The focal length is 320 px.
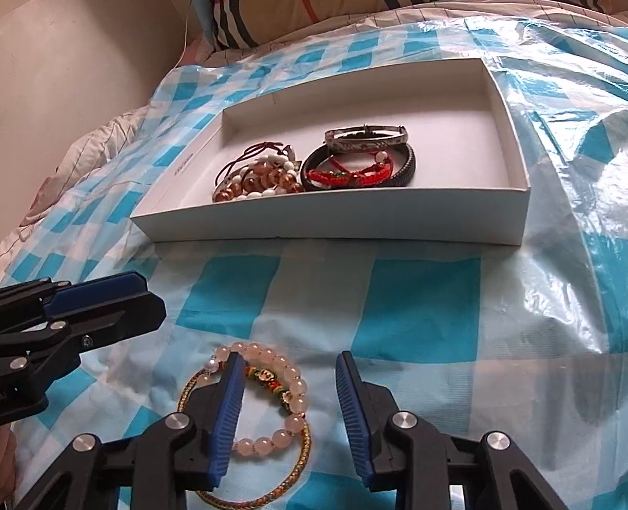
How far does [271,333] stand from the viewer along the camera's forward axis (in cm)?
15.6

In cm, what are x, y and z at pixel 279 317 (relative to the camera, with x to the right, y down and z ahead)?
(-1.8, 3.3, 16.1)

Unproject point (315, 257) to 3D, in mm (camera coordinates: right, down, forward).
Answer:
(1, 2, 179)

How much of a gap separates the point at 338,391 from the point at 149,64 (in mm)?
1223

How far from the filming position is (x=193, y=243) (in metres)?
0.232

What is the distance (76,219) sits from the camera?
0.381 m

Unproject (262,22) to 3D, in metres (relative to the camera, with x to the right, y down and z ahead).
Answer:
(-0.128, -0.674, 0.718)

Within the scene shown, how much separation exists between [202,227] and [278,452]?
0.524 feet

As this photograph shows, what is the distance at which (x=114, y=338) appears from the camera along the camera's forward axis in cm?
10.8

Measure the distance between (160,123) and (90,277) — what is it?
491 mm

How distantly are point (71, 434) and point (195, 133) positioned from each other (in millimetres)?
446

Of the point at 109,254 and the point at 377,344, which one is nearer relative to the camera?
the point at 377,344

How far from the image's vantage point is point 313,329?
149 mm

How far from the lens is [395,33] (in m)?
0.484

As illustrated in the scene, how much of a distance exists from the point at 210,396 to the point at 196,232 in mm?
158

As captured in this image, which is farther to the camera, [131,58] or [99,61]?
[131,58]

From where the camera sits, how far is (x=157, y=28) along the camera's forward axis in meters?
0.865

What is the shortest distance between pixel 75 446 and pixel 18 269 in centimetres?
52.0

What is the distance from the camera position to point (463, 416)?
0.096 meters

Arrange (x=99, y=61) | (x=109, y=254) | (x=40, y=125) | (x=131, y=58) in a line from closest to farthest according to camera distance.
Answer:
(x=109, y=254) < (x=40, y=125) < (x=99, y=61) < (x=131, y=58)

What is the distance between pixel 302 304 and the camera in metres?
0.162

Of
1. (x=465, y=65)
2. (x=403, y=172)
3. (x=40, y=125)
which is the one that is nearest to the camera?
(x=403, y=172)

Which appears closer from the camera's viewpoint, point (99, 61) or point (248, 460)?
point (248, 460)
